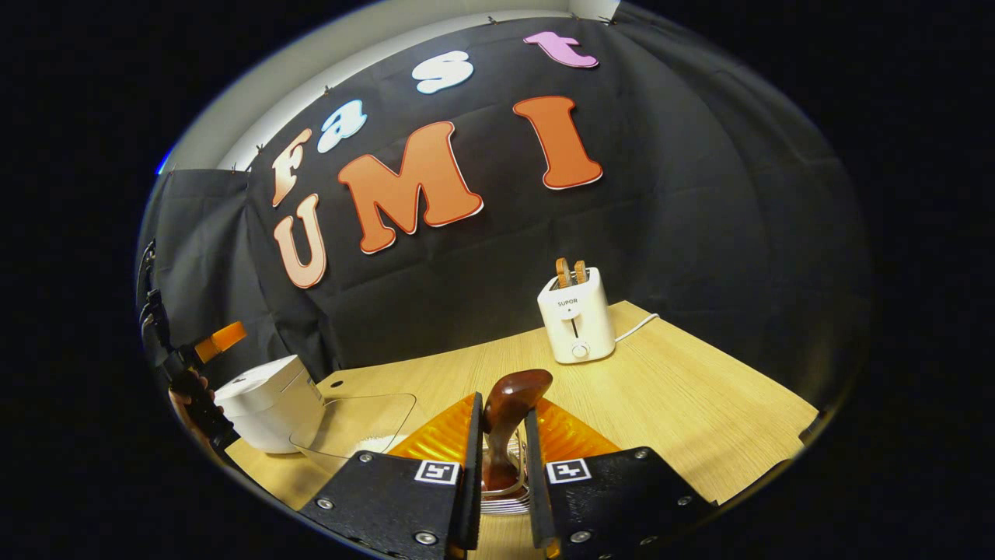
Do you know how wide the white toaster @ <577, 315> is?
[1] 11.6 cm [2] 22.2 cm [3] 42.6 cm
[1]
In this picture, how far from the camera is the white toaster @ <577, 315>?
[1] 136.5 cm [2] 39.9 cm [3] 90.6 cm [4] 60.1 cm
[2]
